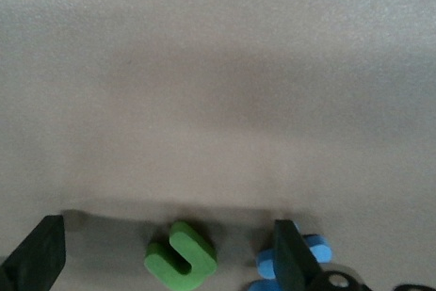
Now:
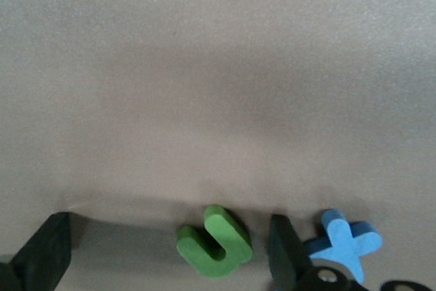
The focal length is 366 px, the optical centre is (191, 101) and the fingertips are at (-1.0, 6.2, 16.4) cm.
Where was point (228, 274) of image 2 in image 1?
[195, 287]
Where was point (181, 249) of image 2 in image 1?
[149, 266]
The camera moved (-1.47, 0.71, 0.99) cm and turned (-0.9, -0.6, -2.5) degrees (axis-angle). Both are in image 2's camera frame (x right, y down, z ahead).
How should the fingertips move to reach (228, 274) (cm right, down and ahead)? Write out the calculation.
Match in image 1: (195, 287)
Lens distortion: small
Without the rotation = (195, 287) rotated by (0.9, 0.6, 2.5) degrees = (191, 280)
Disparity in x = 191 - 228 = -37 px
Pixels from centre = 191 - 191 = 0 px
Depth = (focal length * move right - pixels from centre * move ahead) / disparity = (366 * (-1.47) - 0 * 0.99) / (-37) = (-538.02 - 0) / (-37) = -538.02 / (-37) = 14.5 cm
Right of the camera = (x - centre x) * depth / focal length = (228 - 191) * 14.5 / 366 = 1.5 cm
Down from the camera = (y - centre y) * depth / focal length = (274 - 101) * 14.5 / 366 = 6.9 cm
Offset = (right, down, depth) - fingertips = (1.5, 6.9, 14.5) - (-1.0, 6.2, 16.4) = (2.5, 0.7, -1.9) cm
Between the fingers? maybe
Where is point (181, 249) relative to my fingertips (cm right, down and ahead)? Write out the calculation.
Match in image 1: (149, 266)
Lens distortion: small
Without the rotation = (149, 266) rotated by (0.9, 0.6, 2.5) degrees = (146, 257)
Disparity in x = 146 - 181 = -35 px
Pixels from centre = 146 - 191 = -45 px
Depth = (focal length * move right - pixels from centre * move ahead) / disparity = (366 * (-1.47) - (-45) * 0.99) / (-35) = (-538.02 - (-44.55)) / (-35) = -493.47 / (-35) = 14.1 cm
Right of the camera = (x - centre x) * depth / focal length = (181 - 191) * 14.1 / 366 = -0.4 cm
Down from the camera = (y - centre y) * depth / focal length = (249 - 101) * 14.1 / 366 = 5.7 cm
Offset = (right, down, depth) - fingertips = (-0.4, 5.7, 14.1) - (-1.0, 6.2, 16.4) = (0.6, -0.5, -2.3) cm
Between the fingers? yes
